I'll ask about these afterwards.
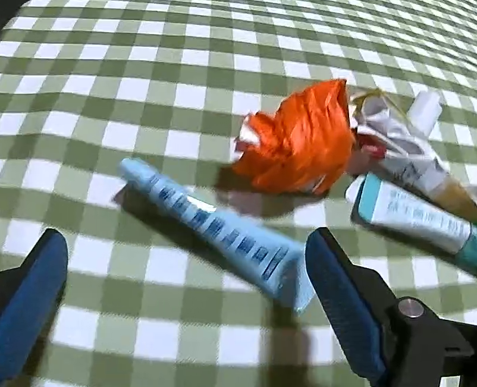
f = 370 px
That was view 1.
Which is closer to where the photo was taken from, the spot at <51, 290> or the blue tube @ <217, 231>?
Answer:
the spot at <51, 290>
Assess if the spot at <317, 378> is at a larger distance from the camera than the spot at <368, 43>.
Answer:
no
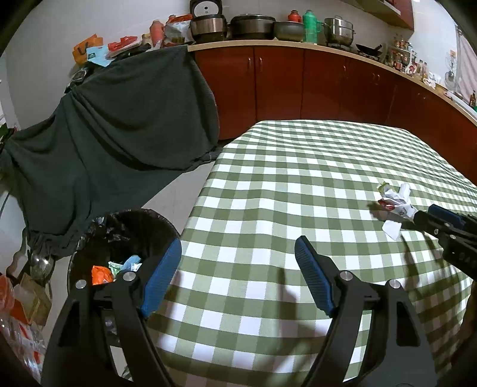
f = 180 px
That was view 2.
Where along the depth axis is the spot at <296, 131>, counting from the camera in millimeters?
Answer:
340 mm
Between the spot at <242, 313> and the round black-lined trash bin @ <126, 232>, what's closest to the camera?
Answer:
the spot at <242, 313>
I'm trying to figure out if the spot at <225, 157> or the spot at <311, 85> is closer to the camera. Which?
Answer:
the spot at <225, 157>
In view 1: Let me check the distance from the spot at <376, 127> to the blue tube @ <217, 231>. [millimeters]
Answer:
85 mm
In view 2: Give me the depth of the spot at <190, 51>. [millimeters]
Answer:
816 mm
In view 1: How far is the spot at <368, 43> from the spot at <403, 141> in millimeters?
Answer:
113 mm
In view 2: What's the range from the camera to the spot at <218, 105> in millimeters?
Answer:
1087 mm
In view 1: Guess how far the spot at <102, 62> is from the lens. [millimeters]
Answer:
178 mm
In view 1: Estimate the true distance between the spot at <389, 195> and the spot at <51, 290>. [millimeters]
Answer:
143 mm
